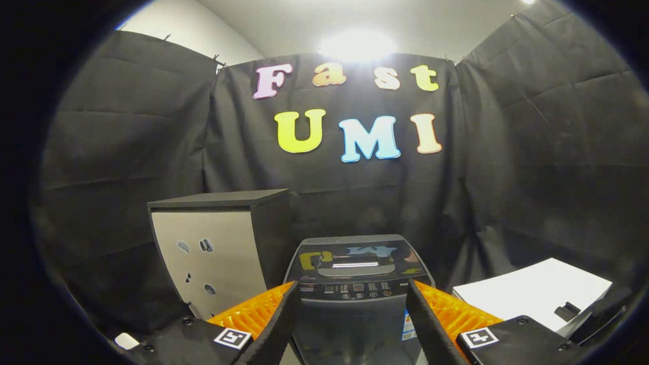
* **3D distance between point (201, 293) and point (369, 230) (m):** 0.97
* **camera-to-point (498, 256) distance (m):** 0.77
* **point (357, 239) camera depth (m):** 0.70
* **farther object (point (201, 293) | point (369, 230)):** point (369, 230)
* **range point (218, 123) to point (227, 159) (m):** 0.29
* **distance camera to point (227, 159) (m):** 1.24
